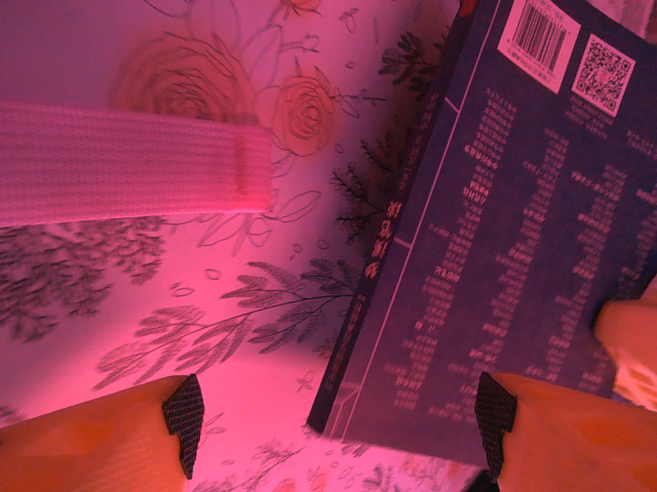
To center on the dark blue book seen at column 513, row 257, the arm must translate right.
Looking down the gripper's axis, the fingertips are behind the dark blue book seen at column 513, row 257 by 6.3 cm.
